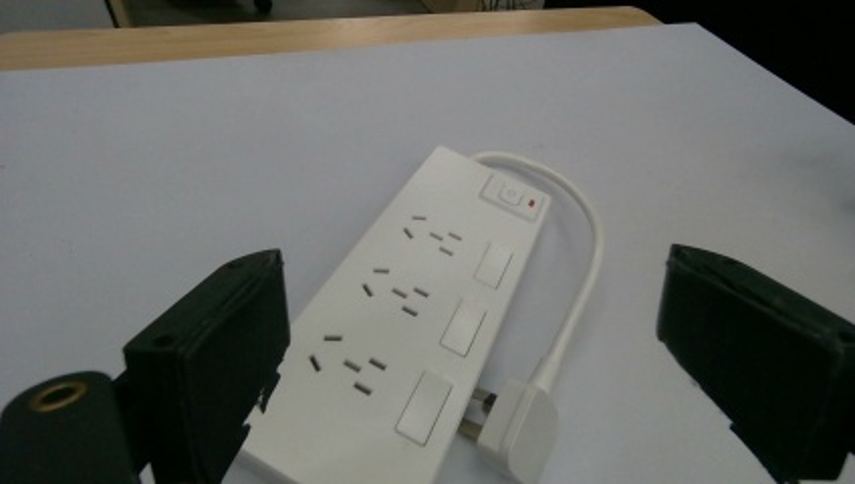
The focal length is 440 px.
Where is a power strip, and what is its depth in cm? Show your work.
Pixel: (424, 303)
Opposite edges: (316, 292), (483, 363)
Apparent size = √((483 - 316)² + (363 - 292)²) = 181 px
True size ≈ 8.5 cm
Distance from the camera = focal length × true size / apparent size = 440 × 8.5 / 181 = 20.7 cm
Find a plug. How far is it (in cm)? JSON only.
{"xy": [519, 428], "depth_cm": 17.5}
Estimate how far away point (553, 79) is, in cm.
43.6
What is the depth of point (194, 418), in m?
0.062
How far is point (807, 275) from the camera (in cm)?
32.2
